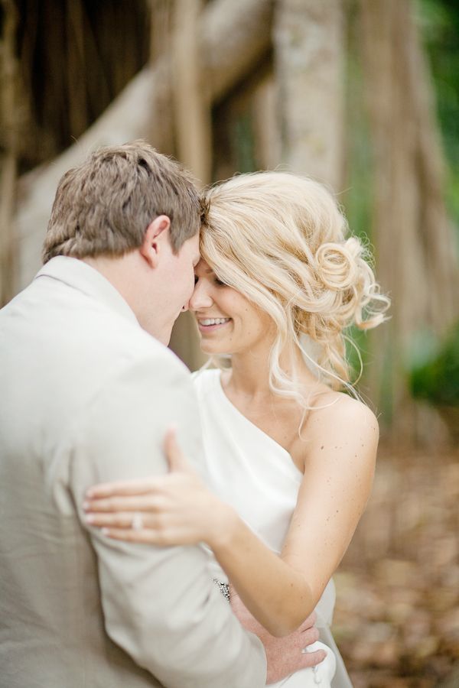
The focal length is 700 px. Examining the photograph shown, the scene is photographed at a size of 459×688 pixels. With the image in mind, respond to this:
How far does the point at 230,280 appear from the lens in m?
2.05

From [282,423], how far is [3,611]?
3.32ft

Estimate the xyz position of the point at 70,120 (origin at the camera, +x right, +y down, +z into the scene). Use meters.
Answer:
(-0.93, -1.31, 4.07)

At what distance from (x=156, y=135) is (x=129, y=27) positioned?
922mm

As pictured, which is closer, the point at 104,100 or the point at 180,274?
the point at 180,274

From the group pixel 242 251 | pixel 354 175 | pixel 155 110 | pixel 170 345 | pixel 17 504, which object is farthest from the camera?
pixel 354 175

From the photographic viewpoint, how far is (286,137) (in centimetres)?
372

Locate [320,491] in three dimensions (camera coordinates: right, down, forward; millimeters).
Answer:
(233, 378, 1779)

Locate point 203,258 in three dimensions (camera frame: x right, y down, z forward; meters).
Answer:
(-0.08, -0.26, 2.08)

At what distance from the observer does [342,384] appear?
240 centimetres

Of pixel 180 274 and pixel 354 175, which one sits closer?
pixel 180 274

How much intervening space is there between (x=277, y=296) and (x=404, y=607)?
2514mm

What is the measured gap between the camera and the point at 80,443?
1180 mm

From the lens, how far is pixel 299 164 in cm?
364

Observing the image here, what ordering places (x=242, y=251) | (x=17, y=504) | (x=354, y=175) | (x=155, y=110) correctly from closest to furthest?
(x=17, y=504) → (x=242, y=251) → (x=155, y=110) → (x=354, y=175)

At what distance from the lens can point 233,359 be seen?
2332mm

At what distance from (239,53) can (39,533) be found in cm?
334

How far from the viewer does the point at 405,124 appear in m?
4.82

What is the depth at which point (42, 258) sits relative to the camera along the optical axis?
161 cm

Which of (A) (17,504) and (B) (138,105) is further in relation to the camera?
(B) (138,105)

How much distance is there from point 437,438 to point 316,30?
12.4 feet

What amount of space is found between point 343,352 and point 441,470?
3.78 meters

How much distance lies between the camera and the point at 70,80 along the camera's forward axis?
12.6ft
